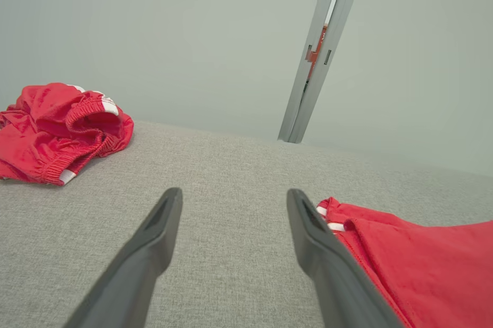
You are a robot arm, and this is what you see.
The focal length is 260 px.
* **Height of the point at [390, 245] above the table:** 4 centimetres.
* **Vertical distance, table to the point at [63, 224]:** 0 centimetres.
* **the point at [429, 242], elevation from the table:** 4 centimetres.
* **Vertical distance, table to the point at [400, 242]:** 4 centimetres.
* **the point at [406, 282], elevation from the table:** 3 centimetres.
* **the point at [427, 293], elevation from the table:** 3 centimetres.
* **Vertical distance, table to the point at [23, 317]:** 0 centimetres.
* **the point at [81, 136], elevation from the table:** 2 centimetres.
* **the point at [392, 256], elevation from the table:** 4 centimetres.
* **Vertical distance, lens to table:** 19 centimetres.
